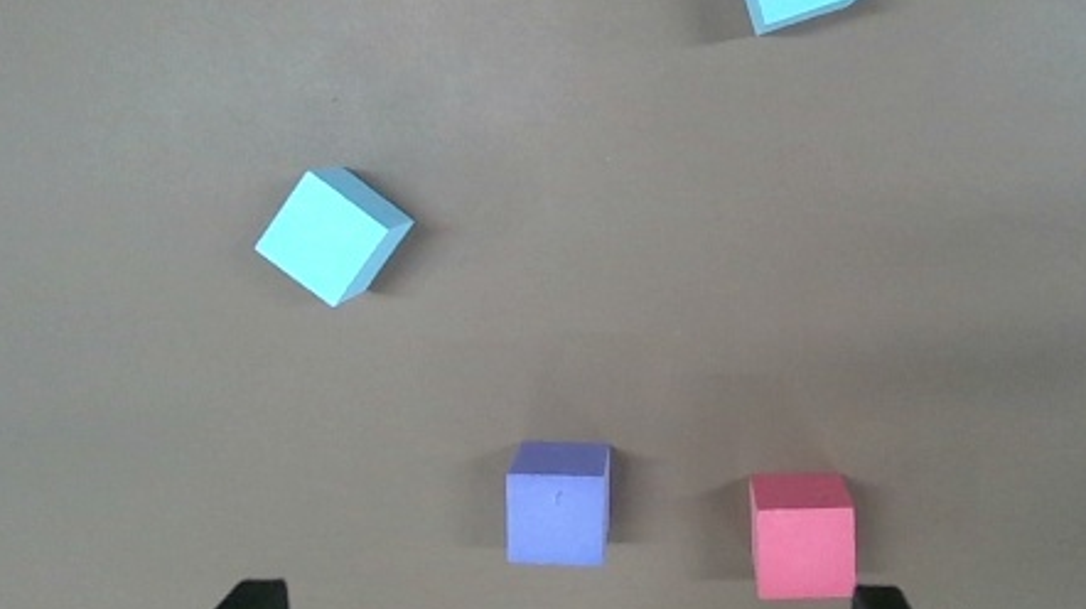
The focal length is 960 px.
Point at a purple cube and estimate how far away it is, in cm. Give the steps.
Location: (558, 502)
Endpoints: (555, 565), (560, 443)
Apparent size = √((560 - 555)² + (565 - 443)²) = 122 px
True size ≈ 7.8 cm
Distance from the camera = focal length · true size / apparent size = 960 · 7.8 / 122 = 61.4 cm
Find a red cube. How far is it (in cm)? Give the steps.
Location: (804, 531)
Endpoints: (803, 475), (803, 597)
Apparent size = 597 - 475 = 122 px
True size ≈ 7.7 cm
Distance from the camera = focal length · true size / apparent size = 960 · 7.7 / 122 = 60.6 cm
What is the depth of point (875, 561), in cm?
65.0
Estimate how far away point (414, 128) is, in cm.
61.9
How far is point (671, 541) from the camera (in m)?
0.654
